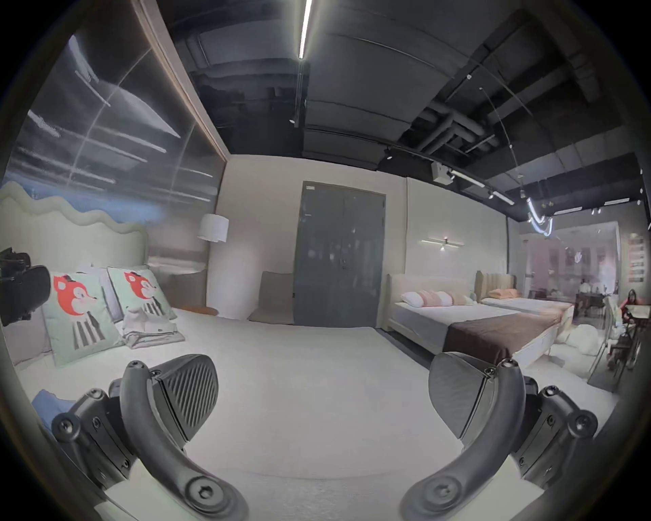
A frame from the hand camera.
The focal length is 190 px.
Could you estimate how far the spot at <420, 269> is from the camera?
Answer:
3.206 m.
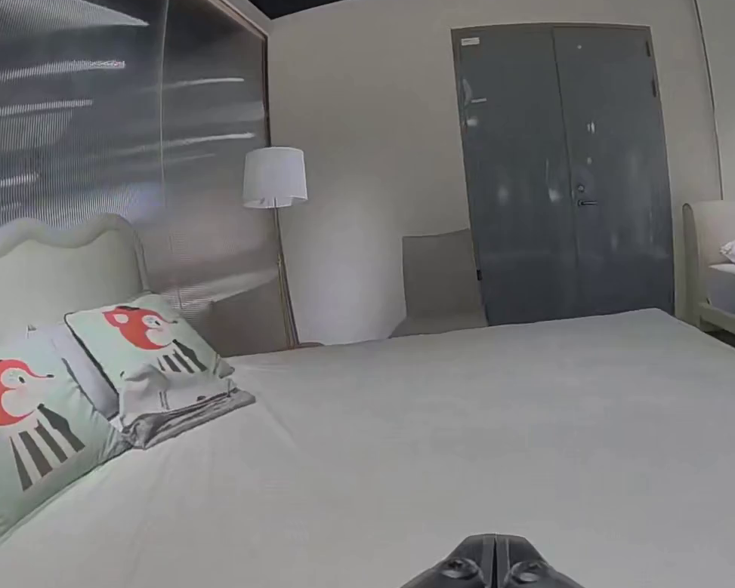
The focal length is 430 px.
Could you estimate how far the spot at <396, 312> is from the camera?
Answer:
3.015 m.
